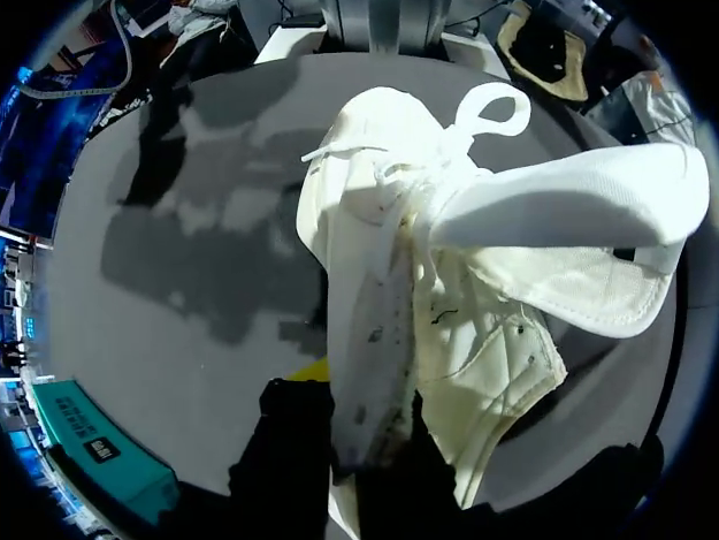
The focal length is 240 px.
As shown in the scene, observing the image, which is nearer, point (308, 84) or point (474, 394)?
point (474, 394)

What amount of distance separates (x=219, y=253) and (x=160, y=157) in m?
0.210

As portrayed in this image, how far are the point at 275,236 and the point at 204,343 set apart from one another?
0.129 metres

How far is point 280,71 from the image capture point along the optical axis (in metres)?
0.239

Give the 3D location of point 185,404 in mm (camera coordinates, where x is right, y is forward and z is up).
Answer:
(-191, 188, -151)

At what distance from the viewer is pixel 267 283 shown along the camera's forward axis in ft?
0.664

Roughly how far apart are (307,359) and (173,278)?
0.564 feet

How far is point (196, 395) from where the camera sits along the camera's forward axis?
0.189m

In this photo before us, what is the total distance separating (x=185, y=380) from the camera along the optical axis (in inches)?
7.55

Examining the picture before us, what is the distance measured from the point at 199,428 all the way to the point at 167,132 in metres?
0.408

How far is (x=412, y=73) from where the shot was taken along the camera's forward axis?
9.07 inches

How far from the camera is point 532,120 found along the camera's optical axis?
0.713 feet

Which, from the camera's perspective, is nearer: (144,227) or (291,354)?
(291,354)

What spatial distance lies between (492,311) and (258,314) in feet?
0.687

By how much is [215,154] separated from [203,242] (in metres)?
0.107

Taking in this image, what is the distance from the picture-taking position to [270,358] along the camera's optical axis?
19.4 cm

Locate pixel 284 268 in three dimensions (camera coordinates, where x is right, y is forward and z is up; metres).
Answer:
(-0.064, 0.204, 0.001)

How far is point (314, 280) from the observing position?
20.1 centimetres

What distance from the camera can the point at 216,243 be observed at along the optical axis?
0.688ft

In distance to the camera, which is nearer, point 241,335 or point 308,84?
point 241,335

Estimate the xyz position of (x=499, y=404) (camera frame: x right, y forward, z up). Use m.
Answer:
(0.140, 0.184, -0.133)
